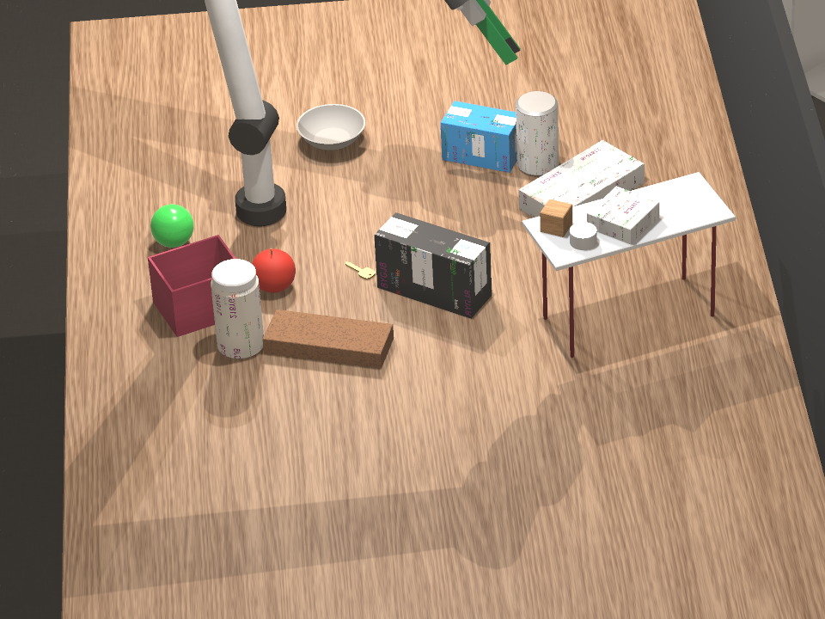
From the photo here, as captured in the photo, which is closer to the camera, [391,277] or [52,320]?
[391,277]

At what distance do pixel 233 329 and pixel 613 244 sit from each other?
1.868 ft

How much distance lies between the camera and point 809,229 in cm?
439.4

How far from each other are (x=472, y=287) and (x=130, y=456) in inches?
22.66

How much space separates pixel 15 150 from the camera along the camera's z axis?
243.97 inches

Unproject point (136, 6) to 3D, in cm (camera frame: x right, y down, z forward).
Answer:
(-57.0, -62.5, 657.9)

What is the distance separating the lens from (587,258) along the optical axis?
14.950 feet

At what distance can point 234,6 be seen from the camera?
4.743 metres

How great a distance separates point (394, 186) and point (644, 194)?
510 mm

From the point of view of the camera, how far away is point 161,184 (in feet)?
16.575

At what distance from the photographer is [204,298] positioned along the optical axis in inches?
186.22

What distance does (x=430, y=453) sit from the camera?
4.517 m

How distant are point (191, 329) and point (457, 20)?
91.3cm

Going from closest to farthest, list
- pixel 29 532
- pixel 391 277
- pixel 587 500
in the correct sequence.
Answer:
pixel 587 500 < pixel 391 277 < pixel 29 532

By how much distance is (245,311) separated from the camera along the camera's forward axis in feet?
15.230

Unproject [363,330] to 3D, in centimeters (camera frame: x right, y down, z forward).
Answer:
(-7.3, 3.1, 469.6)

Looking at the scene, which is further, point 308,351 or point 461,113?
point 461,113
